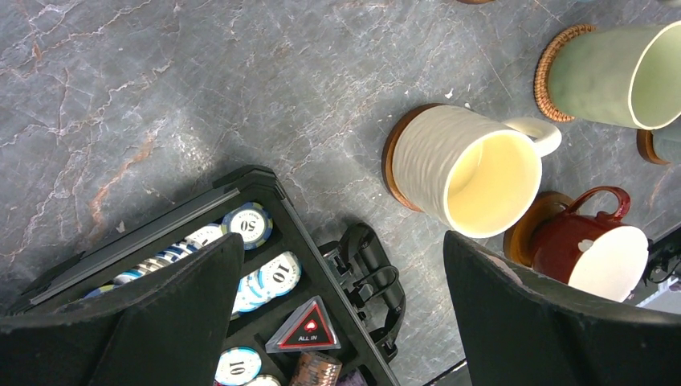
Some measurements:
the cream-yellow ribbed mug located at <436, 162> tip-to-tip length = 131 mm
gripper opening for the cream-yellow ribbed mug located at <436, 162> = 87 mm
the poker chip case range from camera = 255 mm
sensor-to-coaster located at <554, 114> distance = 377 mm
